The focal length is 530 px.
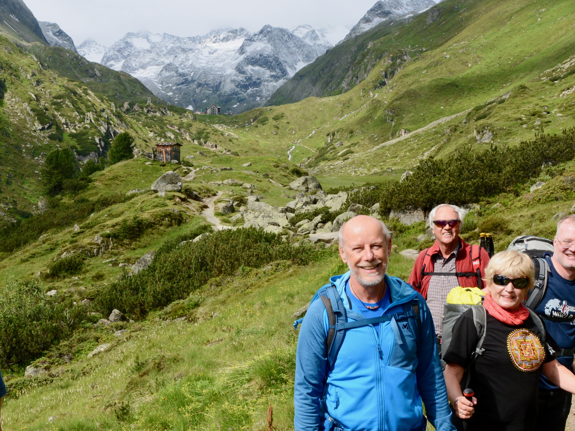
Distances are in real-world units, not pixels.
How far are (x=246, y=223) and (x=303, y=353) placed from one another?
1383 inches

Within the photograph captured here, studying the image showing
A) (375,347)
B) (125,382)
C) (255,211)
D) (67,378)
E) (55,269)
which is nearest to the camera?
(375,347)

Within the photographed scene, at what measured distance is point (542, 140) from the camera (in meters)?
34.2

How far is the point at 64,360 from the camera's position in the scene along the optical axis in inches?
803

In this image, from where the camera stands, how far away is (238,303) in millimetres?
20215

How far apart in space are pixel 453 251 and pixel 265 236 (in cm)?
2500

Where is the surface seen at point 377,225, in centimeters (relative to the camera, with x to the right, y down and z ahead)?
(59, 9, 365)

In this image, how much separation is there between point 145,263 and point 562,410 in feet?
95.4

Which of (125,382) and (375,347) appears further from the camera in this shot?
(125,382)

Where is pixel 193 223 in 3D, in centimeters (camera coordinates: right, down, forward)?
(-738, 80, 4054)

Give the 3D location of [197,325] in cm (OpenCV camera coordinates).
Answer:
(-332, 408, 1864)

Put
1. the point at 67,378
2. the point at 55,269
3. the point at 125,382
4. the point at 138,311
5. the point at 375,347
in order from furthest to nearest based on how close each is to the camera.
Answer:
the point at 55,269
the point at 138,311
the point at 67,378
the point at 125,382
the point at 375,347

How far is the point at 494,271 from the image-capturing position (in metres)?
4.22

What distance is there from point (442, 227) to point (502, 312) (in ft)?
8.95

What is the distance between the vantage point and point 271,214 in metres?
40.2

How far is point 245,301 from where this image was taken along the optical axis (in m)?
20.1

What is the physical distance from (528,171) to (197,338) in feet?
71.3

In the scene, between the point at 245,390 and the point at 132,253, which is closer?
the point at 245,390

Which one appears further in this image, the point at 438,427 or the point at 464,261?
the point at 464,261

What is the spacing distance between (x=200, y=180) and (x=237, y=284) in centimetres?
4016

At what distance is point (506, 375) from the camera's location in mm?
3972

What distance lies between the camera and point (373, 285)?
11.3 feet

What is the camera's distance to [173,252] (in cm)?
3088
